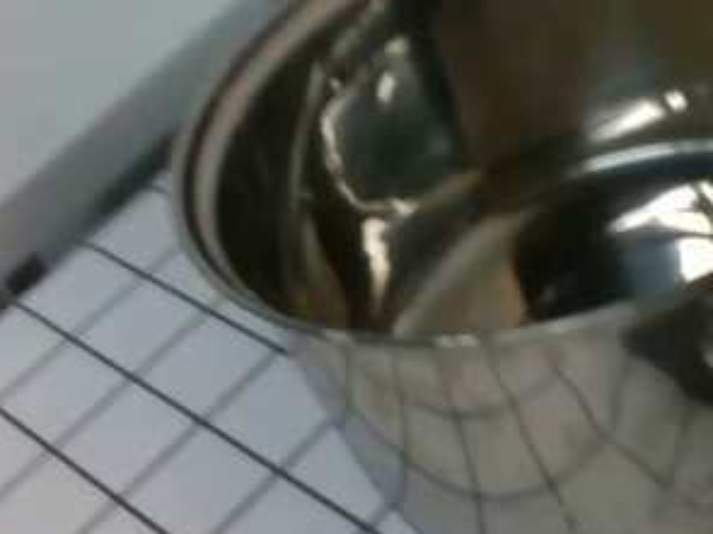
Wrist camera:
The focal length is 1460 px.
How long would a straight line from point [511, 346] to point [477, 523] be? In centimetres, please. 9.7 centimetres.
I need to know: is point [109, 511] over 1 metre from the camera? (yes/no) No.
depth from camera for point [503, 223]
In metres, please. 0.551 metres.
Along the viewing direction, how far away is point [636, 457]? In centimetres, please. 38.0 centimetres.
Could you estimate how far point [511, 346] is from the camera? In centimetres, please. 34.6 centimetres.
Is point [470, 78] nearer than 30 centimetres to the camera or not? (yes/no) No.
